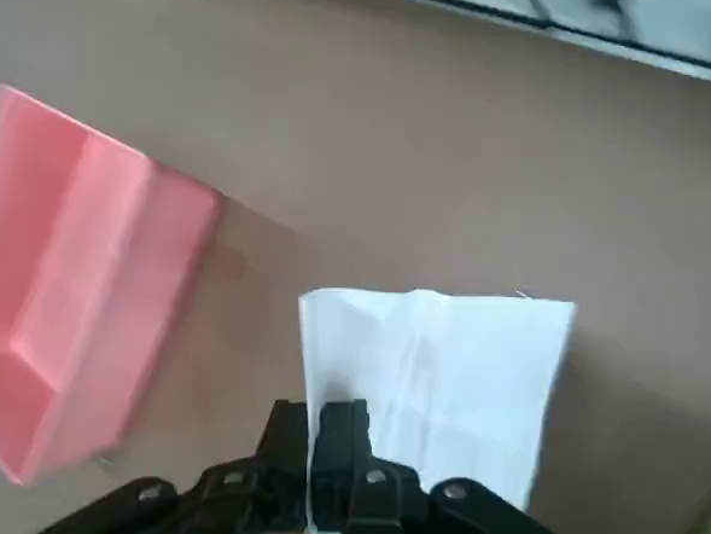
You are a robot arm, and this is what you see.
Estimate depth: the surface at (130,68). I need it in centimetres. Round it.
approx. 56 cm
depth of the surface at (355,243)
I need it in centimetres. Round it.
approx. 42 cm
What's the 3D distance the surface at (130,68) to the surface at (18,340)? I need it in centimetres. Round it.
approx. 37 cm
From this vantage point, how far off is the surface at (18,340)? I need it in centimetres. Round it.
approx. 58 cm
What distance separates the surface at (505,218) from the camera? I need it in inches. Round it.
approx. 14 in
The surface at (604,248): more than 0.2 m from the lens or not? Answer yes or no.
yes
